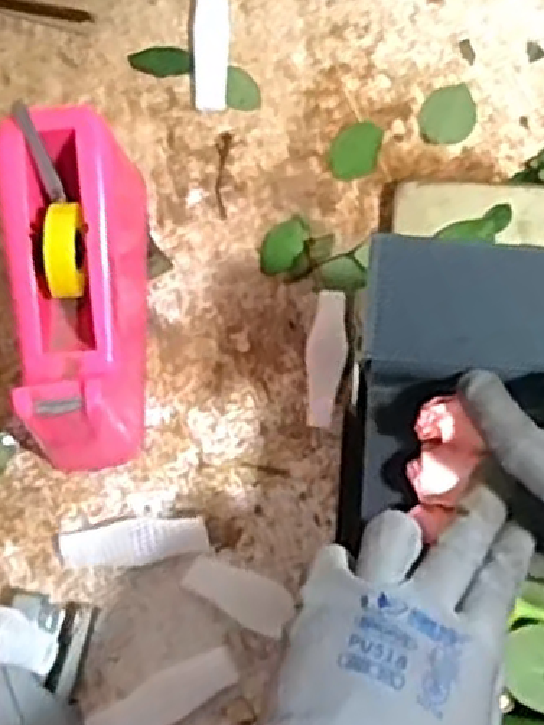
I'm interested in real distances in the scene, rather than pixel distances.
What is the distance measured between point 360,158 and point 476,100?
9.8cm

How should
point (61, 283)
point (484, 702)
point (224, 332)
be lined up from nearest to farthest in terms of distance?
point (484, 702) → point (61, 283) → point (224, 332)

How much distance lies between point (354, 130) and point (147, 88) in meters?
0.15

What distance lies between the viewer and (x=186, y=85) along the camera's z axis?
0.69 meters

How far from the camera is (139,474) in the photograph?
635 mm

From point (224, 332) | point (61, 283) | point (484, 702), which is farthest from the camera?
point (224, 332)

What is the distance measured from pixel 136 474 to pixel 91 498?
0.03 meters

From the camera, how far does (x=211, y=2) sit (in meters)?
0.70

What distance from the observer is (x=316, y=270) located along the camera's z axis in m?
0.66

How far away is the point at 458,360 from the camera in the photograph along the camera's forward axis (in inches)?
18.68

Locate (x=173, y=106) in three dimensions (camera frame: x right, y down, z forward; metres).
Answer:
(-0.070, -0.182, 0.687)

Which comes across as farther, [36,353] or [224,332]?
[224,332]

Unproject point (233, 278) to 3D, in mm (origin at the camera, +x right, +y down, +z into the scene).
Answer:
(-26, -58, 661)

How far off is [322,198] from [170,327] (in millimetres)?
135

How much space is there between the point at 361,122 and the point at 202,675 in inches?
14.63

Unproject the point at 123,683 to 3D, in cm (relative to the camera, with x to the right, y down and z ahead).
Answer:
(-8.5, 18.2, 61.2)

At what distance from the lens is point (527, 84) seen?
0.69 meters

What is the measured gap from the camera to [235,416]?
25.32 inches

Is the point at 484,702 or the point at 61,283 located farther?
the point at 61,283

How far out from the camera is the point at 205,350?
2.138 ft

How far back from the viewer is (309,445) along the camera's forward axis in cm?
63.5

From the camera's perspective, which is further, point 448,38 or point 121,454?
point 448,38

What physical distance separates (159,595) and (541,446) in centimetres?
28.2
